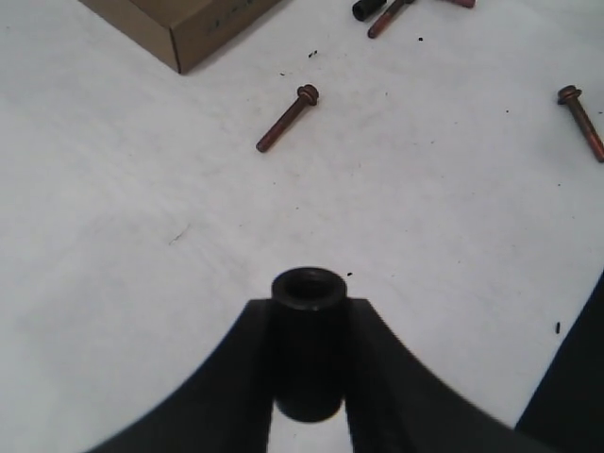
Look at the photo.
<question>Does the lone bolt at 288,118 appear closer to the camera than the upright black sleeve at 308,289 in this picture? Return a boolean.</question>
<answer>False</answer>
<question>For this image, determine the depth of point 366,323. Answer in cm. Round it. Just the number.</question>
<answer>10</answer>
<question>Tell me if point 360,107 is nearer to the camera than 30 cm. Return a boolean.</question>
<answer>False</answer>
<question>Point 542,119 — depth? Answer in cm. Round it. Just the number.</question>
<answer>42</answer>
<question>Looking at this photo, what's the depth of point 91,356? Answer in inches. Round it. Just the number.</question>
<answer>12</answer>
